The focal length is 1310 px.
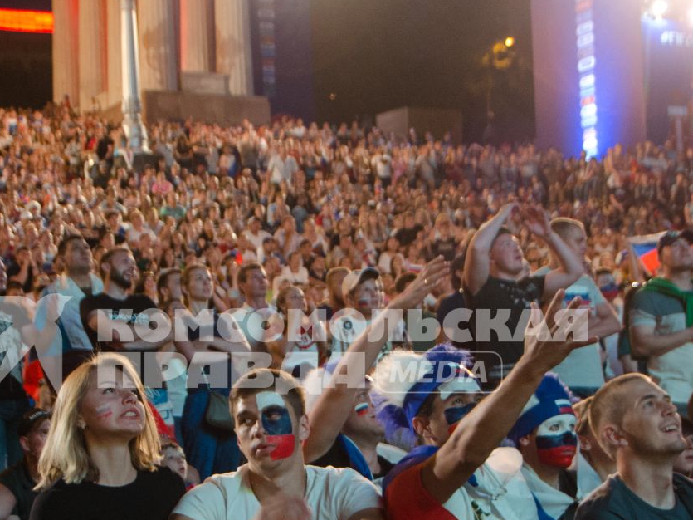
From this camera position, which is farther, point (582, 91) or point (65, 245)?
point (582, 91)

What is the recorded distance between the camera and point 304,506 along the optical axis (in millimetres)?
3592

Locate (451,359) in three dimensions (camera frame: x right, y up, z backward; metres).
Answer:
(0.45, -0.43, -5.69)

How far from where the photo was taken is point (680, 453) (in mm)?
4170

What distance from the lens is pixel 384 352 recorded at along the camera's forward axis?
6.03 metres

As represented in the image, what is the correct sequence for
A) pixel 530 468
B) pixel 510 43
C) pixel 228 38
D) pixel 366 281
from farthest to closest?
pixel 510 43 > pixel 228 38 > pixel 366 281 > pixel 530 468

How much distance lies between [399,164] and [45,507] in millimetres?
24059

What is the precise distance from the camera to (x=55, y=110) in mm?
29917

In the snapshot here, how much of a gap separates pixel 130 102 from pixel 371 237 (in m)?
7.24

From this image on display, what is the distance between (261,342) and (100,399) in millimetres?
4450

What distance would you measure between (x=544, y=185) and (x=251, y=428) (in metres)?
27.1

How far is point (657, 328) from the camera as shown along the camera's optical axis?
25.7 feet

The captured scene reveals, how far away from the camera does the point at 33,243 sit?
12.0 m

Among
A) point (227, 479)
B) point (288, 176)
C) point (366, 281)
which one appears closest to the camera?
point (227, 479)

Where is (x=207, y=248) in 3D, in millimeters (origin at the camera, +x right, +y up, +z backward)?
(-1754, 140, -16474)

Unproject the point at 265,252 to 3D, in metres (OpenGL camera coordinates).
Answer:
(-0.98, 0.08, -15.95)

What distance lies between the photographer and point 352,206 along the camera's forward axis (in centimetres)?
2315

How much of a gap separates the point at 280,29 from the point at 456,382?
43.2 meters

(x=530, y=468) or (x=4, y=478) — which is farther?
(x=4, y=478)

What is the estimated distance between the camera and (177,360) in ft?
25.9

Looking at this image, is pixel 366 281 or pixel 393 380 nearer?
pixel 393 380

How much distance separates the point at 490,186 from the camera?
96.4 ft

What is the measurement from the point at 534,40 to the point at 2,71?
134ft
